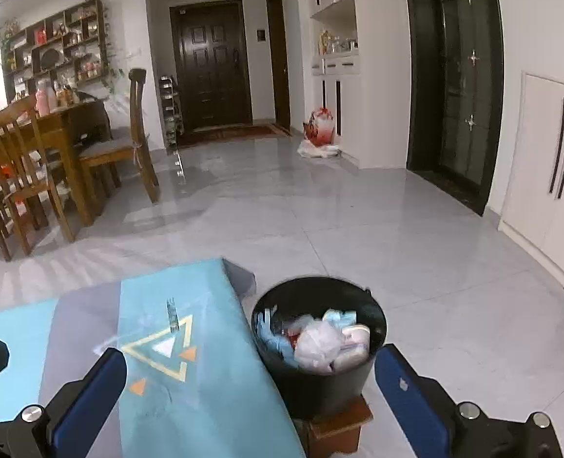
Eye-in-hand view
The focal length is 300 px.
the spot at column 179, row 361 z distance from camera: 415 millimeters
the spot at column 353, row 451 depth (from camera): 512 millimeters
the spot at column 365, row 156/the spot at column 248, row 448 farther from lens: the spot at column 365, row 156
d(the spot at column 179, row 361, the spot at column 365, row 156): 2188 millimeters
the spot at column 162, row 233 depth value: 1464 millimeters
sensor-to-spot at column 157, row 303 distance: 531 millimeters
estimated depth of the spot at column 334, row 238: 1368 millimeters
